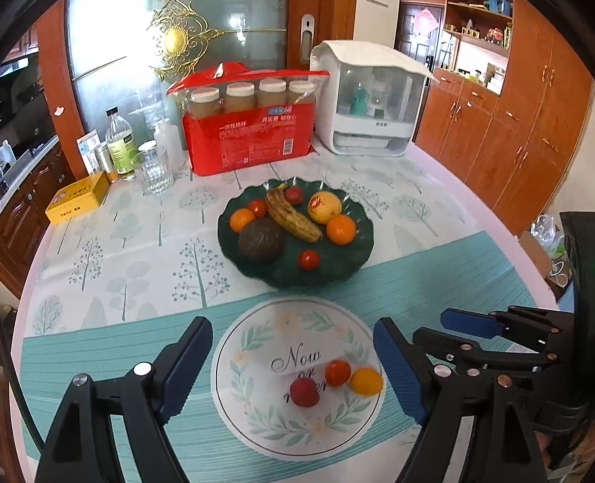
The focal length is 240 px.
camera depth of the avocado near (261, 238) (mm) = 305
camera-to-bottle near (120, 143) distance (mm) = 425
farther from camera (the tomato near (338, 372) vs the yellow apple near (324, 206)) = yellow apple
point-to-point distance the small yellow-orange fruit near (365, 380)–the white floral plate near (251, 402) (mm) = 125
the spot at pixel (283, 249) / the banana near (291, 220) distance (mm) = 45
